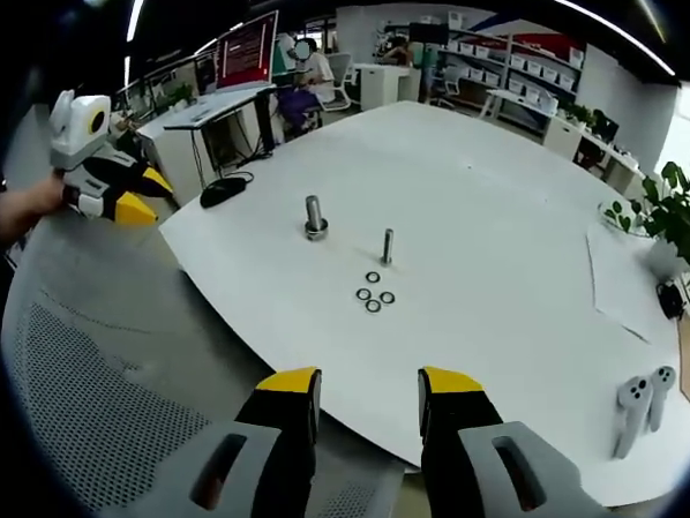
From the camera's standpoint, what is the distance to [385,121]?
73.8 cm

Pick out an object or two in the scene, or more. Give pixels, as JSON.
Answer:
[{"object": "grey mesh chair", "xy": [102, 403]}, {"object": "red-lit screen", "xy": [247, 51]}]

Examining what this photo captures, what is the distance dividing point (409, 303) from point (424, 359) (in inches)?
2.85

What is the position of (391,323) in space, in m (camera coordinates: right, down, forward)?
(0.053, 0.074, 0.270)

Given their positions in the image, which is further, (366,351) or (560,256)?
(560,256)

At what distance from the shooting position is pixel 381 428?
193mm

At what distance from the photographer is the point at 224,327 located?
0.936 feet

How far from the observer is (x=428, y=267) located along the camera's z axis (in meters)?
0.320

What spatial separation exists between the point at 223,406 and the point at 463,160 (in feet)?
2.240

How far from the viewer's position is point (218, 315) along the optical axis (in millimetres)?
296

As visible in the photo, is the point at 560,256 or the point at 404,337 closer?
the point at 404,337

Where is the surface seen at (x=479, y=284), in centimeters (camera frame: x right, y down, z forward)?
(18.1, 3.4, 29.4)

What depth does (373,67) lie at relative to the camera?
8.452ft

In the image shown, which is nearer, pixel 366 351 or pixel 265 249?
pixel 366 351

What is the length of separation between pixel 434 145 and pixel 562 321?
54.2cm

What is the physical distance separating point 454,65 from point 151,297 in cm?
554.6

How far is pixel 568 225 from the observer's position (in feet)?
1.211

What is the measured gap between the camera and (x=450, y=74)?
10.330 ft
